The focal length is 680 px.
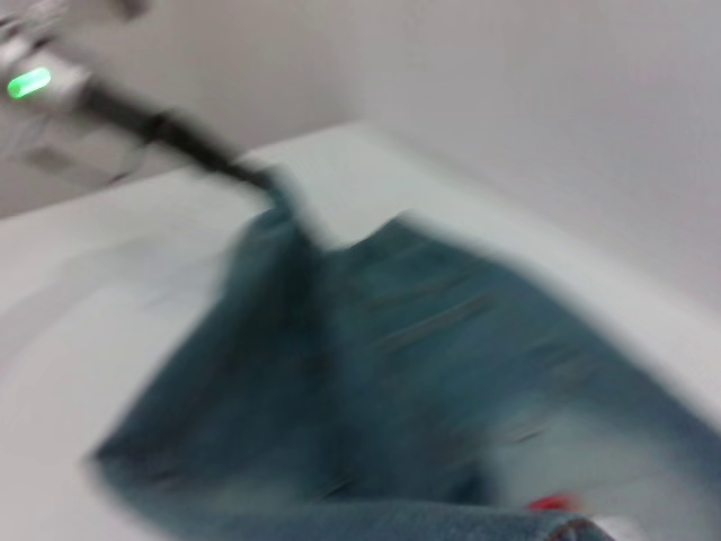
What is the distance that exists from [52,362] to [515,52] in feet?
1.46

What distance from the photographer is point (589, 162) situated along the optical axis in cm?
53.7

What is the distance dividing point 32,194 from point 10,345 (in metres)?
0.39

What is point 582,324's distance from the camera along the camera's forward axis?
47.9 centimetres

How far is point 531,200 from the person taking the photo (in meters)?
0.62

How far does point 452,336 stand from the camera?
48.8 centimetres

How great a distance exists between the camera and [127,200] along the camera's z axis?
2.582ft

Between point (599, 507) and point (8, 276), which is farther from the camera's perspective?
point (8, 276)

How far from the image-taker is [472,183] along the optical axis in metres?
0.69

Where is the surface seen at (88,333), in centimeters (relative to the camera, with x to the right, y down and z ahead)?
(-22.6, 4.9, 55.5)

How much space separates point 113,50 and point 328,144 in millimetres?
296

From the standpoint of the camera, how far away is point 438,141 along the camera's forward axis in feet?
2.40

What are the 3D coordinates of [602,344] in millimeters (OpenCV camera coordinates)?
(156, 48, 457)

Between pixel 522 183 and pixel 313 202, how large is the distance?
216mm

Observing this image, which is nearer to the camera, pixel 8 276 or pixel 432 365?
pixel 432 365

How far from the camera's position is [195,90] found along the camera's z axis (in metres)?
0.89

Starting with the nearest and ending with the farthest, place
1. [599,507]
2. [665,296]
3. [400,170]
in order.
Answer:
[599,507] < [665,296] < [400,170]

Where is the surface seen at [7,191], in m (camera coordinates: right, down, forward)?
(-0.456, -0.103, 0.872)

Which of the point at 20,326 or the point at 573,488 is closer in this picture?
the point at 573,488

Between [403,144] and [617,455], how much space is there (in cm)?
49.8

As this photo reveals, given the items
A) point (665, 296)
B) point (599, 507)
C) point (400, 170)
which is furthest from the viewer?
point (400, 170)

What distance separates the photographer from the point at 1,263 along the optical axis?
2.257 feet

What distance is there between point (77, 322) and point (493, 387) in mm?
350
